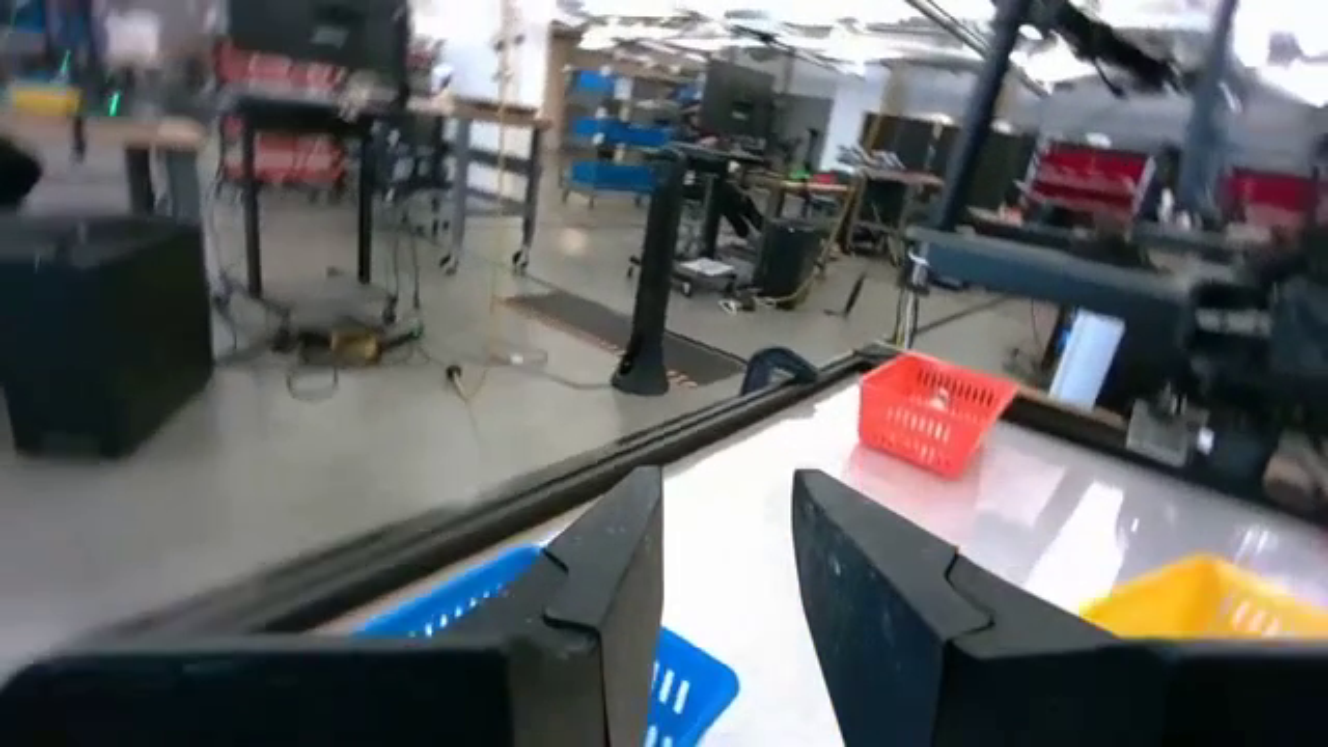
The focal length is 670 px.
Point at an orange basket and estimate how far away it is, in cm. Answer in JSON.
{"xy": [934, 416], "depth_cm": 55.3}
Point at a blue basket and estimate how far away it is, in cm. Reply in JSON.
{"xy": [694, 683], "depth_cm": 24.2}
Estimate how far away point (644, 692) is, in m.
0.082
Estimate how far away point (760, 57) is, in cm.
471.7
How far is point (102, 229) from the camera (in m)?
2.083
